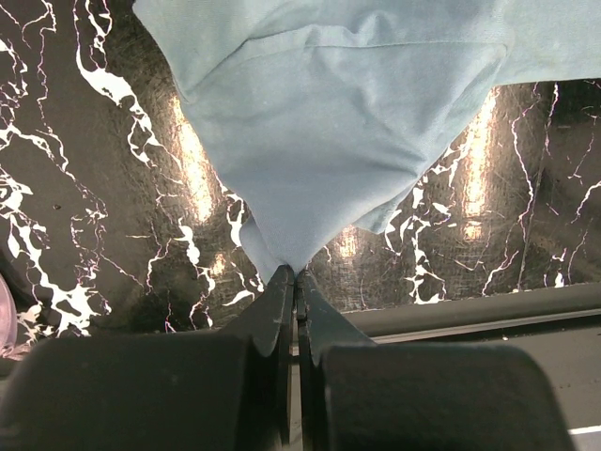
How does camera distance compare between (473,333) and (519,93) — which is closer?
(519,93)

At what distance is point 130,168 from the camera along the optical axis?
22.5 centimetres

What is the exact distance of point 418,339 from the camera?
301 mm

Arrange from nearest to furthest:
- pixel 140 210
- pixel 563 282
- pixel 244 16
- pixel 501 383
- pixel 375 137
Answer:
pixel 501 383
pixel 244 16
pixel 375 137
pixel 140 210
pixel 563 282

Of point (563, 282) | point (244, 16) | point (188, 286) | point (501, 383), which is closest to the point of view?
point (501, 383)

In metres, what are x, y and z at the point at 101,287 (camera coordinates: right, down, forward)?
(-0.141, 0.042, 0.256)

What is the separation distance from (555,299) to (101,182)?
1.142 feet

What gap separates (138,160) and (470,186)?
0.711ft

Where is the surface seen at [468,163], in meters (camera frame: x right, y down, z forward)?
(0.110, -0.044, 0.242)

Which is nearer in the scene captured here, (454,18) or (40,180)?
(454,18)

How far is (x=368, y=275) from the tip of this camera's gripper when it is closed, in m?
0.131

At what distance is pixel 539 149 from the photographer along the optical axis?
242 mm

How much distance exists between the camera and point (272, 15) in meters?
0.192

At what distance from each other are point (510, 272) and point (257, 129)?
0.216m

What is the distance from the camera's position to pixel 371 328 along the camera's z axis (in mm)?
290

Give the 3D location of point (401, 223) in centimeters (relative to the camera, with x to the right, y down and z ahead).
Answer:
(6.9, -0.4, 25.5)

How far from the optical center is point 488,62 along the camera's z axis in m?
0.201

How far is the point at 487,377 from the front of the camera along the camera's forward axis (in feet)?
0.104

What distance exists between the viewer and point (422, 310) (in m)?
0.287

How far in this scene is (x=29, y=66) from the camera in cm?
19.9

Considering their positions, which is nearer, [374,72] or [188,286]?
[374,72]

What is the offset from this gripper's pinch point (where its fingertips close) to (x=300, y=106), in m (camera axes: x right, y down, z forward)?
(0.001, -0.090, 0.064)

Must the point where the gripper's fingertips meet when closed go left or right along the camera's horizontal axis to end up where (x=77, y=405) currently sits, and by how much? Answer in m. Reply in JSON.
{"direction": "left", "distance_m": 0.017}

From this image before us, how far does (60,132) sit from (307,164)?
147 millimetres

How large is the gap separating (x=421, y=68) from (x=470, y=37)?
28mm

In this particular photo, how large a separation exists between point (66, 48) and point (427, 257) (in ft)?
0.855

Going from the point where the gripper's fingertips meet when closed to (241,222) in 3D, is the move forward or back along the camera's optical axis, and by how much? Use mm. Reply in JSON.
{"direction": "forward", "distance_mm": 96}
